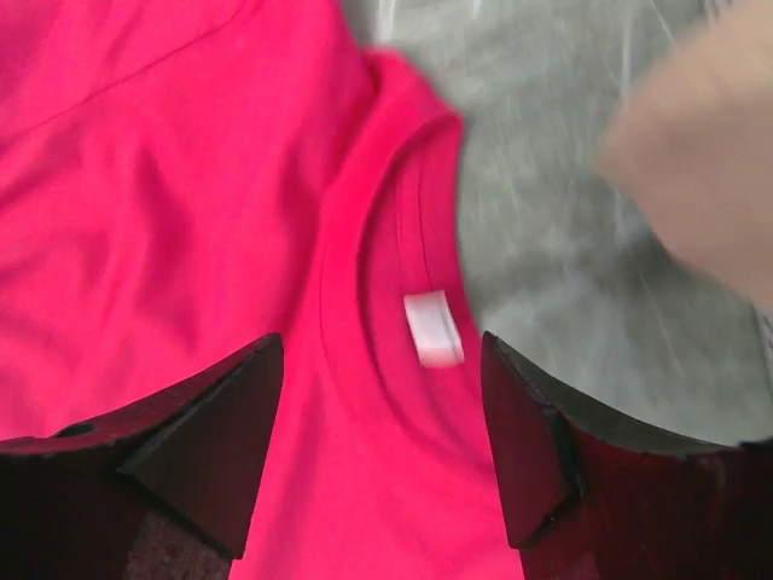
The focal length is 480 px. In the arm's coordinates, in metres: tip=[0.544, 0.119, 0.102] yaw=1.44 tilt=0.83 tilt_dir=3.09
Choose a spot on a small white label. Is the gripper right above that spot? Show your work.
Small white label: at (434, 330)
Spot straight below the gripper: (400, 319)
Offset right in the picture: about 0.016 m
Offset up in the picture: about -0.005 m
Picture right, in the arm's axes = (cos(yaw), sin(yaw)) = (cos(1.44), sin(1.44)) = (0.130, 0.991)
Picture up, in the arm's axes = (-sin(yaw), cos(yaw)) = (-0.991, 0.130)
Move = offset right * picture right + offset up * picture up = 0.016 * (0.130, 0.991) + (-0.005) * (-0.991, 0.130) = (0.007, 0.015) m
Target = tip + move = (0.544, 0.119) + (0.007, 0.015) = (0.551, 0.134) m
Length of the move = sqrt(0.007^2 + 0.015^2) = 0.017 m
Lined up (within 0.02 m)? 0.017 < 0.02, so yes
